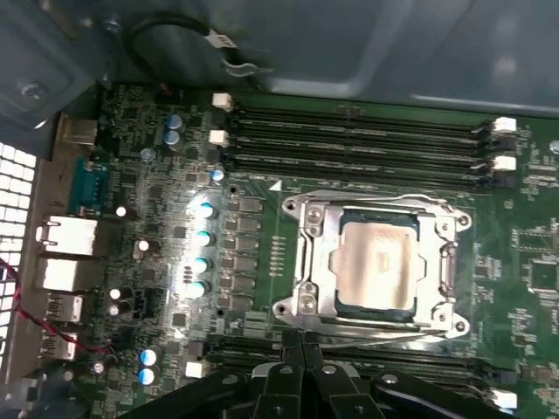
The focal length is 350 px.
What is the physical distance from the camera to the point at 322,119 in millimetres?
192

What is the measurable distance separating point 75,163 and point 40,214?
0.112 feet

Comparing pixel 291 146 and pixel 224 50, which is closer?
pixel 224 50

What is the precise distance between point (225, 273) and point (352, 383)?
0.096 meters

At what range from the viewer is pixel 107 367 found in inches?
6.85

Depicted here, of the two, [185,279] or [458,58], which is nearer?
[458,58]

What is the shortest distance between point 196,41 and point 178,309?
13.2 centimetres

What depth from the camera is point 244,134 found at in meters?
0.190

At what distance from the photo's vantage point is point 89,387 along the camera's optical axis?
0.585 ft

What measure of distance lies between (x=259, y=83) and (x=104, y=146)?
0.089 m

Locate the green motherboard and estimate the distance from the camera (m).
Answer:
(534,263), 0.185 m

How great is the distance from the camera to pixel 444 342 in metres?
0.180

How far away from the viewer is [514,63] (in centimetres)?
15.1

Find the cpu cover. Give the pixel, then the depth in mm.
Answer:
(376, 204), 186 mm

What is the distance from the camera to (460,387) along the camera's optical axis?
6.85 inches

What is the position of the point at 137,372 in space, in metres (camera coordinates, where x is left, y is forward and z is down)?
(0.072, 0.178, 0.082)

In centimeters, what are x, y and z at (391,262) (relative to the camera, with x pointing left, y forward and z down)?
(-5.8, 17.7, 2.5)

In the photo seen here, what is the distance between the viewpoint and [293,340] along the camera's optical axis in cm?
14.4
